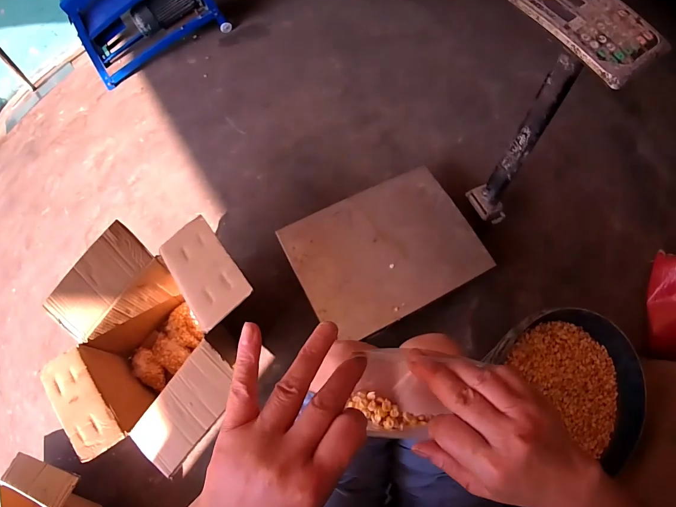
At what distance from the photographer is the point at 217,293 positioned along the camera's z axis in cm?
66.0

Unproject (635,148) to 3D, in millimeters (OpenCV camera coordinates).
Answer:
(1198, -449, 1085)

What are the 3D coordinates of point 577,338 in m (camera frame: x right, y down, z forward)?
(0.429, 0.148, 0.545)

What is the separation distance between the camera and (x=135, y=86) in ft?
4.38

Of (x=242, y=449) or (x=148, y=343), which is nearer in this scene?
(x=242, y=449)

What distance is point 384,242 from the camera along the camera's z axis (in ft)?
2.77

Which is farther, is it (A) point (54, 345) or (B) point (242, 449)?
(A) point (54, 345)

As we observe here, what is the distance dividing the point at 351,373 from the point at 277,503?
0.316 ft

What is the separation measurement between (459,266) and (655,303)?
0.72m

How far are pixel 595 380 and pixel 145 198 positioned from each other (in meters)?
1.28

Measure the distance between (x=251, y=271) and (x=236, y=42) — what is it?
1115 mm

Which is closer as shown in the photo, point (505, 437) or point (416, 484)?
point (505, 437)

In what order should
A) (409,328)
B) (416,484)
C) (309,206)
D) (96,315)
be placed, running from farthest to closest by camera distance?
(309,206) → (409,328) → (96,315) → (416,484)

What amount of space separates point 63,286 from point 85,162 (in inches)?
30.90

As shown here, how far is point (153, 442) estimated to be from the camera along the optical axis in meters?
0.55

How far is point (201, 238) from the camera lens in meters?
0.71

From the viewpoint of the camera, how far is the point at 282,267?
90.1 centimetres

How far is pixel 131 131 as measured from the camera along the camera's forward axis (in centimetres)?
118.7

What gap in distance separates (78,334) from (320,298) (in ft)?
1.80

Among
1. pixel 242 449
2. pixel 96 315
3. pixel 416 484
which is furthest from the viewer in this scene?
pixel 96 315

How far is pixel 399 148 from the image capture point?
105.5cm

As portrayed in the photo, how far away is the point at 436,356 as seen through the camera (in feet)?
0.83

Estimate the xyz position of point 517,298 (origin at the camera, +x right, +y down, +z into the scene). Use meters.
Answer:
(0.481, 0.116, 0.901)
